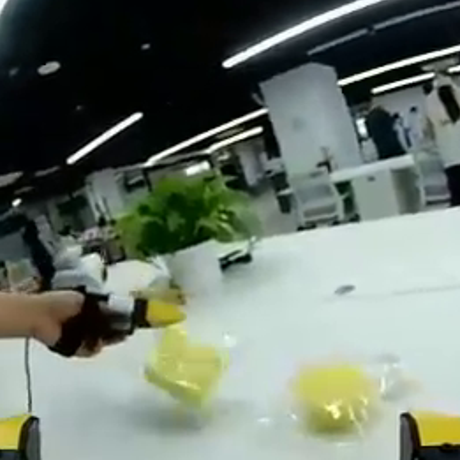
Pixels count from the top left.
Q: Does the green plant measure less than 30 centimetres from side to side?
A: yes
Q: Quick question, how long is the green plant? Tell me briefly.
A: About 36.7 centimetres, I think.
Q: Give the depth of the green plant relative to the camera. Tell me briefly.
A: Approximately 93.8 centimetres.
